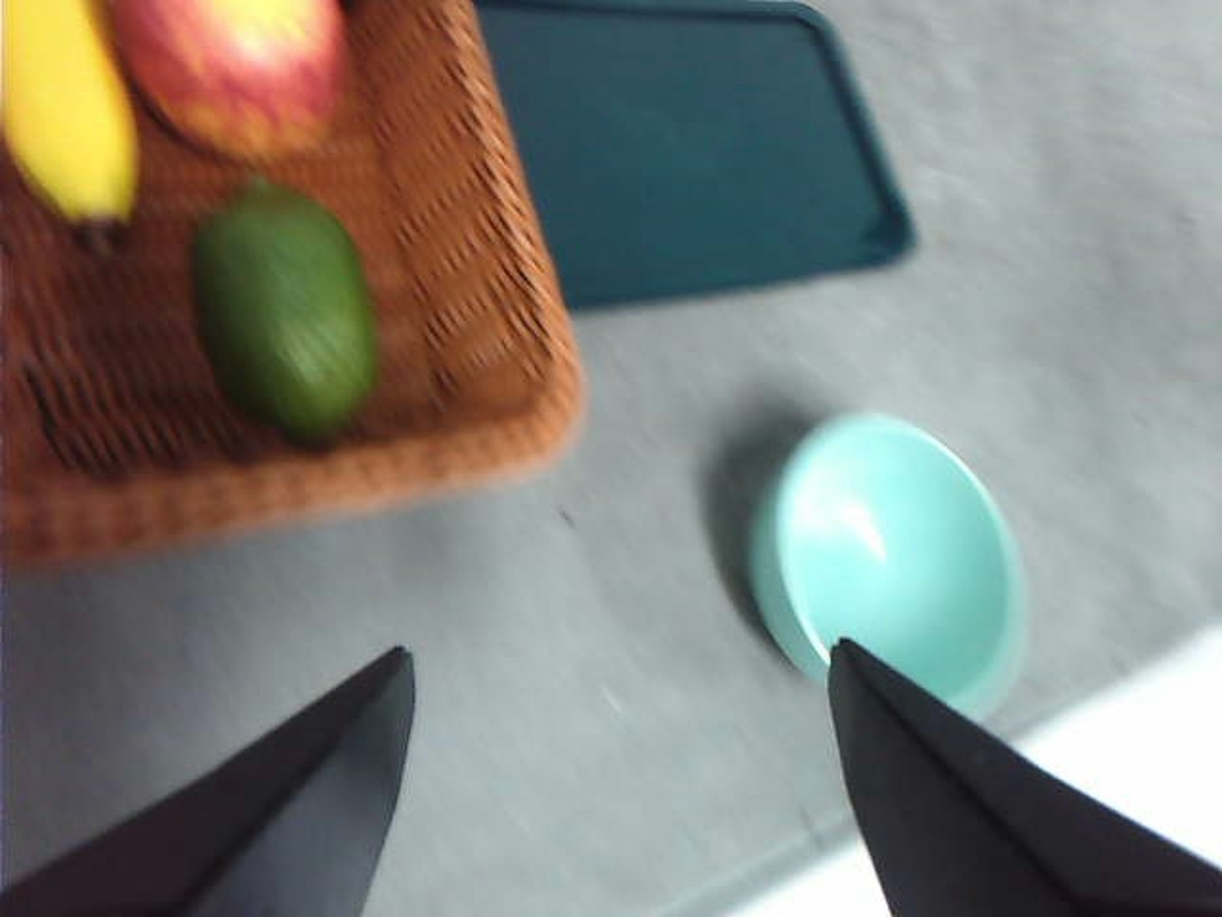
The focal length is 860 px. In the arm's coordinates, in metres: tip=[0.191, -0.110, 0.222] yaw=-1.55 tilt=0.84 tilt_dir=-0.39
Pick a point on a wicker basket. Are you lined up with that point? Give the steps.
Wicker basket: at (501, 289)
Spot straight below the gripper: (386, 760)
Error right in the image ≈ 0.015 m
Error up in the image ≈ 0.158 m
Image right, in the arm's axes = (cos(yaw), sin(yaw)) = (cos(-1.55), sin(-1.55)) = (0.021, -1.000)
Image up, in the arm's axes = (-sin(yaw), cos(yaw)) = (1.000, 0.021)
Move = error right × image right + error up × image up = 0.015 × (0.021, -1.000) + 0.158 × (1.000, 0.021) = (0.158, -0.012) m
Target = tip + move = (0.191, -0.110) + (0.158, -0.012) = (0.349, -0.122) m
Length of the move = √(0.158² + (-0.012)²) = 0.158 m
Lined up (within 0.02 m)? 0.158 ≥ 0.02, so no
